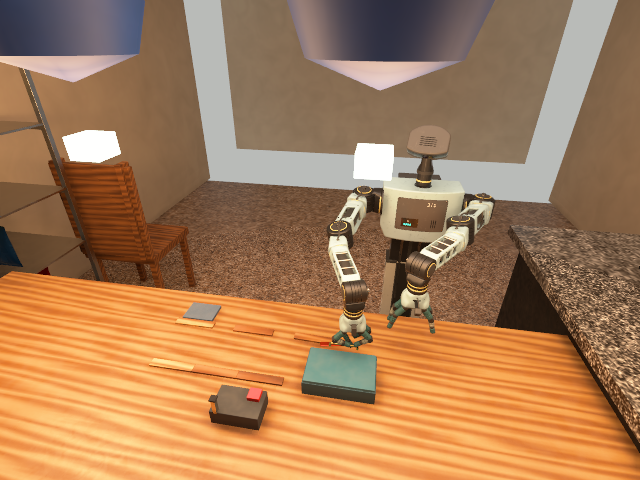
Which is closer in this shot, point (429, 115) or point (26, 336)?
point (26, 336)

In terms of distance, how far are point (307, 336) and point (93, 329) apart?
79.5 cm

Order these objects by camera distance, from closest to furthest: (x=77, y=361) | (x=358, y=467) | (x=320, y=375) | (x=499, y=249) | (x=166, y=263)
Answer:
(x=358, y=467), (x=320, y=375), (x=77, y=361), (x=166, y=263), (x=499, y=249)

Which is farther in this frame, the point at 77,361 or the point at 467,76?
the point at 467,76

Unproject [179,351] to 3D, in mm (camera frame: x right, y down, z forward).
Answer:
(-485, 385, 1214)

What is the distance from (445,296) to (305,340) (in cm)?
203.5

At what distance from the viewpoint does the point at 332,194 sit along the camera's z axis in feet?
16.223

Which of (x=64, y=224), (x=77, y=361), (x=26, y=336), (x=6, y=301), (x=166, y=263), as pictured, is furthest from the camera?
(x=166, y=263)

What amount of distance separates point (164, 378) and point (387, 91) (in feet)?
19.819

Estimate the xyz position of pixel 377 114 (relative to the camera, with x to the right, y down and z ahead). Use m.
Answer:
(1.028, -2.244, 6.292)

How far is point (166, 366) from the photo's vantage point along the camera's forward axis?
1147 millimetres

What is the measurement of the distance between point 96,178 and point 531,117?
641.2cm

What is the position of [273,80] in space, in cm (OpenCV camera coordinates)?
(-83.4, -286.0, 630.9)

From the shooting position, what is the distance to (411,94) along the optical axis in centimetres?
604.5

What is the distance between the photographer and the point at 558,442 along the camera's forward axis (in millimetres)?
945

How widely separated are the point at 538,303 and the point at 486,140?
17.921 feet

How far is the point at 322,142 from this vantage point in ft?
21.975

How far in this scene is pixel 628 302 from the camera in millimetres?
1258

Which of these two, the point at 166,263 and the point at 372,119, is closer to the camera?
the point at 166,263

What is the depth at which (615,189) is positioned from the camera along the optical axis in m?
3.480

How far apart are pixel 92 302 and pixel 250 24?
5.958 meters

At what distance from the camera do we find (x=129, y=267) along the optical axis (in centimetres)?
330.8

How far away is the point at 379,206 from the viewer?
1440mm
